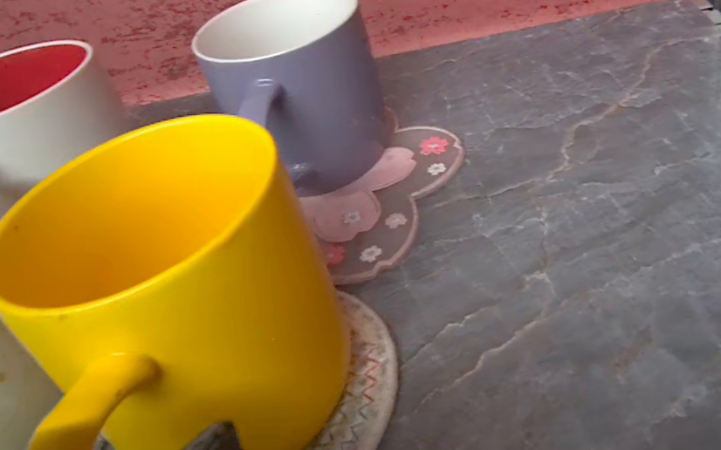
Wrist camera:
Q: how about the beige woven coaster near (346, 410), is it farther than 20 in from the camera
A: No.
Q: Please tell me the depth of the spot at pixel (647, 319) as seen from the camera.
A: 9.1 in.
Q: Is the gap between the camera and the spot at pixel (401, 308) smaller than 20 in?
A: Yes.
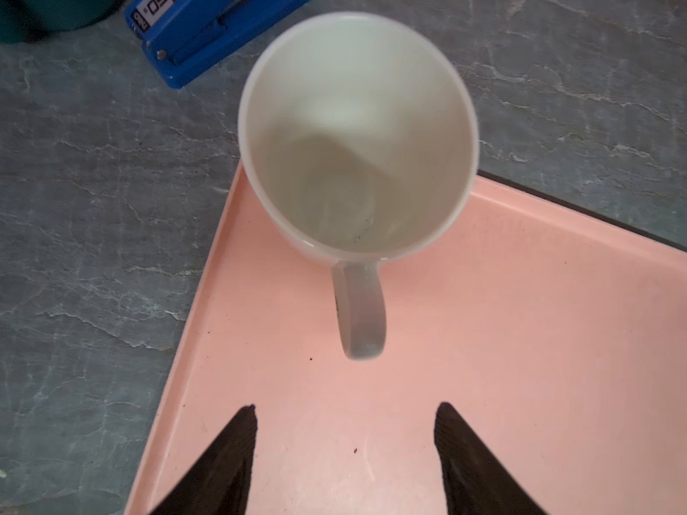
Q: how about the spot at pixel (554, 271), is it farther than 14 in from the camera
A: No.
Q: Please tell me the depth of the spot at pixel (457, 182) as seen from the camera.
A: 4.2 in.
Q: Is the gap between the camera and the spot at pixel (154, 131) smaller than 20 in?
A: Yes.
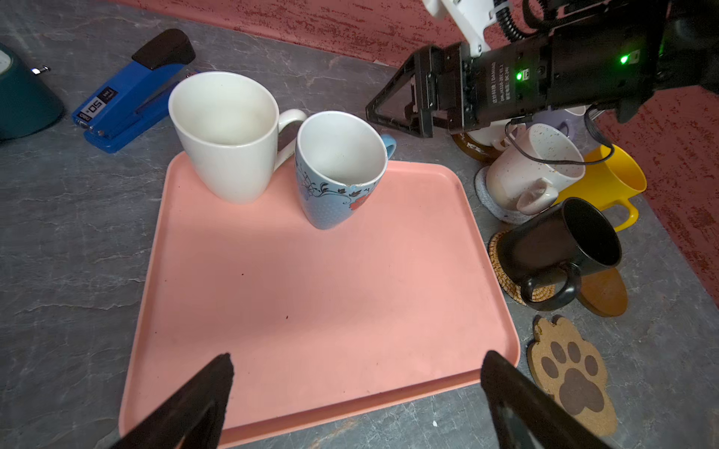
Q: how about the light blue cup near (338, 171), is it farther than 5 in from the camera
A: Yes.
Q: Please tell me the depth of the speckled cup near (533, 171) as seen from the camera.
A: 13.1 in.
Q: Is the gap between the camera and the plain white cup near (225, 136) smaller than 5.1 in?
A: No.
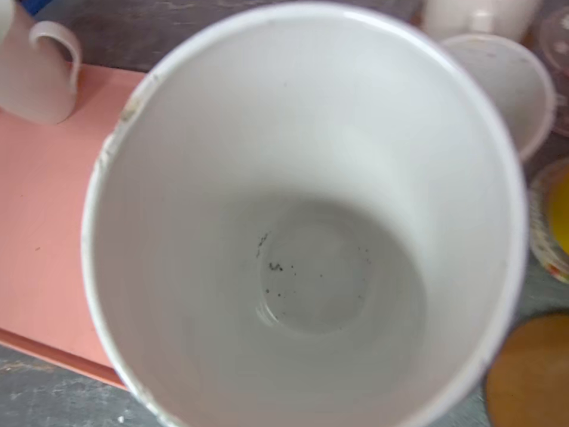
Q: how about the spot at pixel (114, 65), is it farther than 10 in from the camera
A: Yes.
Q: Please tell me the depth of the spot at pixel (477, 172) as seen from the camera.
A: 2.9 in.
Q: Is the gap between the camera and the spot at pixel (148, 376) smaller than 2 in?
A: No.
